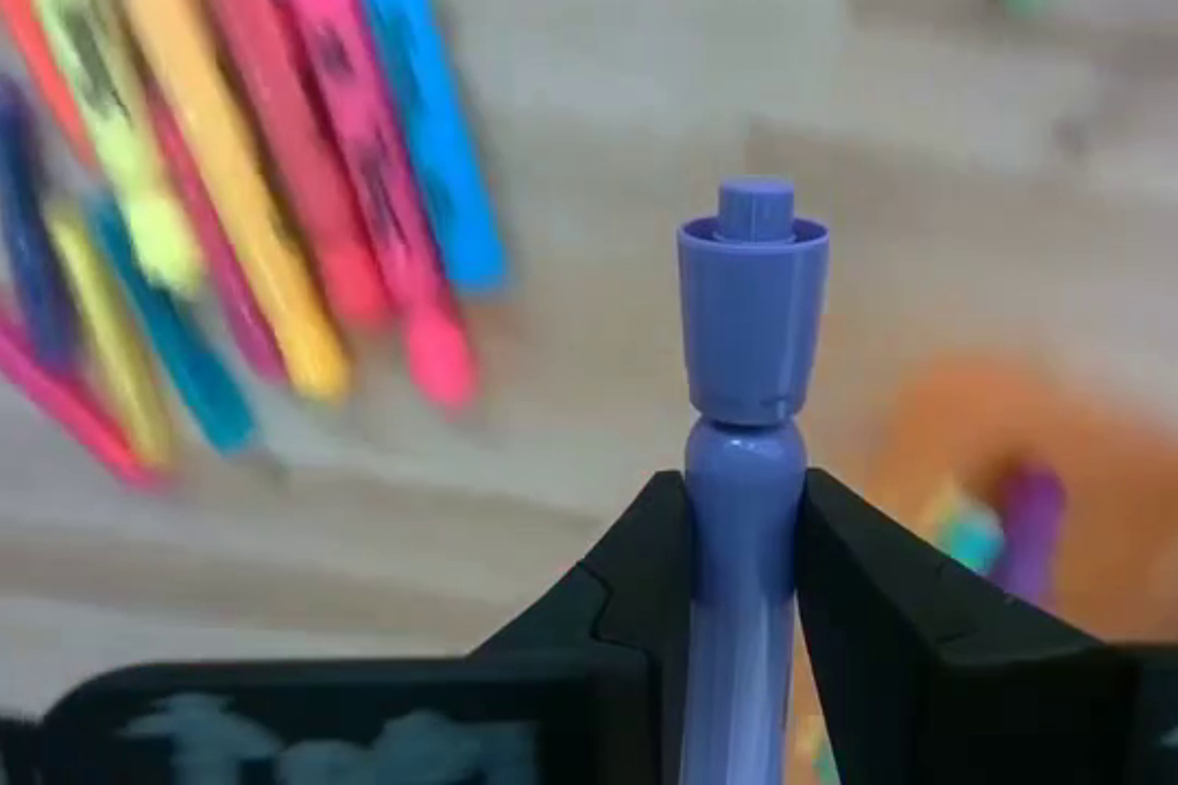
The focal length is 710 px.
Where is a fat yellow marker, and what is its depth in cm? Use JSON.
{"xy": [118, 356], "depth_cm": 22.6}
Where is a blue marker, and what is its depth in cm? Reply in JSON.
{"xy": [201, 380], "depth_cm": 22.8}
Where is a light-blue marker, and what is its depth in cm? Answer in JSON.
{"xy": [439, 140], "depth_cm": 19.0}
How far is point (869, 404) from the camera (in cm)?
22.8
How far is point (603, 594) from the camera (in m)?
0.068
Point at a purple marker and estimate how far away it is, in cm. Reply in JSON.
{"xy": [755, 251], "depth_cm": 8.3}
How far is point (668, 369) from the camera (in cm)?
22.6
